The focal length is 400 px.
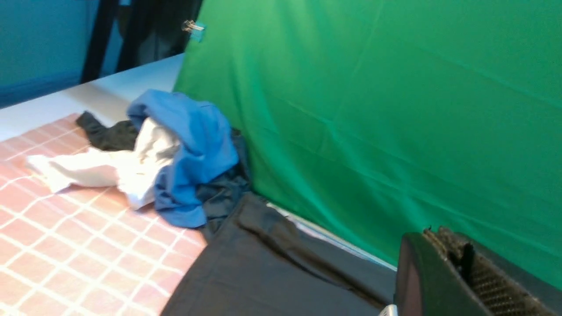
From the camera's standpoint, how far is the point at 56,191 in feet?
2.04

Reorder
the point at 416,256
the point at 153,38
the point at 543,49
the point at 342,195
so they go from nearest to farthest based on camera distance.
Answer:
the point at 416,256 < the point at 543,49 < the point at 342,195 < the point at 153,38

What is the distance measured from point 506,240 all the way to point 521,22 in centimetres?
41.9

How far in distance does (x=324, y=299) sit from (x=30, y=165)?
523mm

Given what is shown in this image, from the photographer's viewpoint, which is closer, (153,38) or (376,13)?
(376,13)

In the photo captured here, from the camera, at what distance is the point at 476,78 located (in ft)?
2.34

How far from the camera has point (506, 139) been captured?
0.74 metres

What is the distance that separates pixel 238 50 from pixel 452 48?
395 mm

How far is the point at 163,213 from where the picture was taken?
675mm

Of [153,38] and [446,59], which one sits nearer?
[446,59]

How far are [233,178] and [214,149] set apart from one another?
8.3 cm

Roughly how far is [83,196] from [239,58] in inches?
14.84

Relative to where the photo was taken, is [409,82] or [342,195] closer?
[409,82]

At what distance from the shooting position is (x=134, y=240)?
0.60m

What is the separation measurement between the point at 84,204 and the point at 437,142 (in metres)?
0.63

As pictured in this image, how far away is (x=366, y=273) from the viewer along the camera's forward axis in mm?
769

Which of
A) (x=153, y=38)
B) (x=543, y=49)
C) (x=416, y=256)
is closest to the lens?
(x=416, y=256)

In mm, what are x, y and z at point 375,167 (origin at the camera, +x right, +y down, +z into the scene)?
(188, 9, 802)

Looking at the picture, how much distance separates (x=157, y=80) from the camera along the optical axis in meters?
1.20

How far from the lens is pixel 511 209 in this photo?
780 mm

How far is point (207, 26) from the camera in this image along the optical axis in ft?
2.57

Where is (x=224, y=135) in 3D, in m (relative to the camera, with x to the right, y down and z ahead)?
(-0.115, -0.054, 0.785)

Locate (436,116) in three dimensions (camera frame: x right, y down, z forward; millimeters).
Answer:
(290, -86, 747)
